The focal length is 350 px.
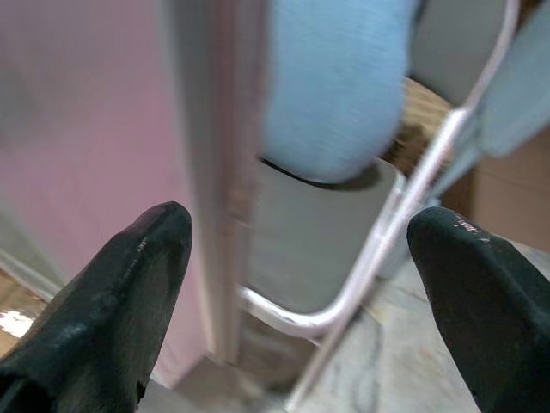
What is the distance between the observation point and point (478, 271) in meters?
0.072

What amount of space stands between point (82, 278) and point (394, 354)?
88.4 centimetres

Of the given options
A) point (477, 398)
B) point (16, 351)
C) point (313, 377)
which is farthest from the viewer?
point (313, 377)

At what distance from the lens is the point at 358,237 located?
520 millimetres

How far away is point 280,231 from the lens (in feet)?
1.656

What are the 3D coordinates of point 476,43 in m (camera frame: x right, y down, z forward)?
(0.257, -0.202, 0.436)

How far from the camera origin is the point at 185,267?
0.325ft

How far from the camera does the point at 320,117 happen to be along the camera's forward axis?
479mm

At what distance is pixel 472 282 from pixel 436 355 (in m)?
0.897

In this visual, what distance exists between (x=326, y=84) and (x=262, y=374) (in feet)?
2.024

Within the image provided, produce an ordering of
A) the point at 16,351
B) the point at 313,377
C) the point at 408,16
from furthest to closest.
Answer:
the point at 313,377 > the point at 408,16 > the point at 16,351

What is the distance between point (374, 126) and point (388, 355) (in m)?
0.588

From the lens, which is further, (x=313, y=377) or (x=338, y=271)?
(x=313, y=377)

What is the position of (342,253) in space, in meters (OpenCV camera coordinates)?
(0.098, 0.072, 0.497)

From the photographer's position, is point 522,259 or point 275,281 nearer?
point 522,259

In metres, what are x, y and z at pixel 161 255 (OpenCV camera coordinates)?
(-0.025, 0.012, 0.077)

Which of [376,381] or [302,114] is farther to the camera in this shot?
[376,381]

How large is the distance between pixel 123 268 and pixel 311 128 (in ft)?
1.472

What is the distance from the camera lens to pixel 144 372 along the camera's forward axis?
2.99 inches

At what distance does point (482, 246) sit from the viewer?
0.240ft

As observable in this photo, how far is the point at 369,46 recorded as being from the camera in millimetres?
429

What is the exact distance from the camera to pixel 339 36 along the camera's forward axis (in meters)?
0.430

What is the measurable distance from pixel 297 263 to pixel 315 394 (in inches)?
16.86
